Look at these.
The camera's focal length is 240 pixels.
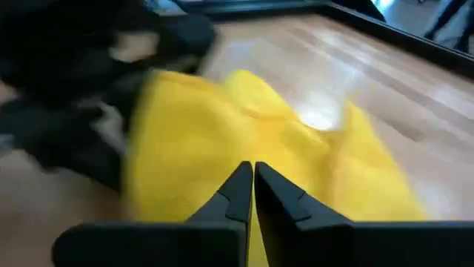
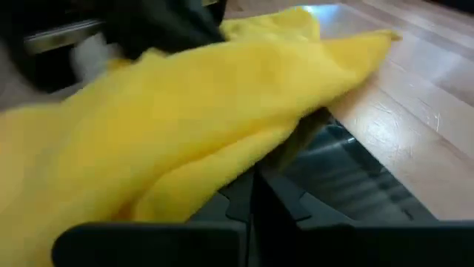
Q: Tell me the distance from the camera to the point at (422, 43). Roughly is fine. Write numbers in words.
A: Nineteen centimetres
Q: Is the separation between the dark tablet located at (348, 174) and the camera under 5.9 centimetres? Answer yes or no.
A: No
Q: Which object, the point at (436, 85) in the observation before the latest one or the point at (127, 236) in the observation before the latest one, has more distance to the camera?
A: The point at (436, 85) in the observation before the latest one
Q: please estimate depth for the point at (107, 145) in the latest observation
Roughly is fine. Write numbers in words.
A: Eight centimetres
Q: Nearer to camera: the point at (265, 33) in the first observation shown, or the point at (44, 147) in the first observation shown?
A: The point at (44, 147) in the first observation shown
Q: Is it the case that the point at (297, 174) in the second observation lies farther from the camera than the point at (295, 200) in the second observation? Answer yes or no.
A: Yes
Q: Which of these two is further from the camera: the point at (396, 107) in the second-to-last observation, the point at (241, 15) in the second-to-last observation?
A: The point at (241, 15) in the second-to-last observation
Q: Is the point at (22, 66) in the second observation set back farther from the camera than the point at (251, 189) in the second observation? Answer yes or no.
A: Yes
